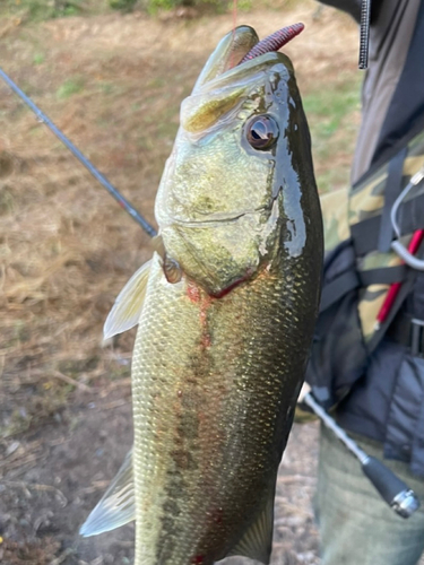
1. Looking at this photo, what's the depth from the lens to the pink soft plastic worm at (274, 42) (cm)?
36.3 centimeters, roughly.
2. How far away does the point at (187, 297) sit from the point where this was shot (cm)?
Around 37.4 centimeters.
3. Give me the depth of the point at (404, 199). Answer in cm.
Close to 43.4 centimeters.
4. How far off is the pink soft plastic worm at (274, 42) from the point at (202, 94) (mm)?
Roughly 40 millimeters in a straight line.
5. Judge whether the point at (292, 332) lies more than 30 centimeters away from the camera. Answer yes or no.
Yes
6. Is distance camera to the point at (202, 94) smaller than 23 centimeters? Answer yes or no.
No
